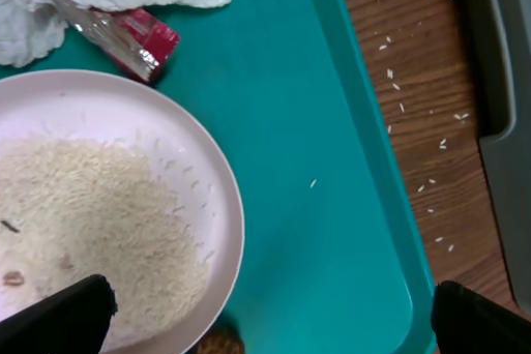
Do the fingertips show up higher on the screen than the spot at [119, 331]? Yes
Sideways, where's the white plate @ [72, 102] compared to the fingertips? Left: 11.3 cm
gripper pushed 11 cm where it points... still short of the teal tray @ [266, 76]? Yes
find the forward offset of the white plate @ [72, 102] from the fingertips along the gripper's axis Approx. 11.6 cm
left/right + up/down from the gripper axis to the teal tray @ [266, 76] Left: 0.4 cm, up: 3.1 cm
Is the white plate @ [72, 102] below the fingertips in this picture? No
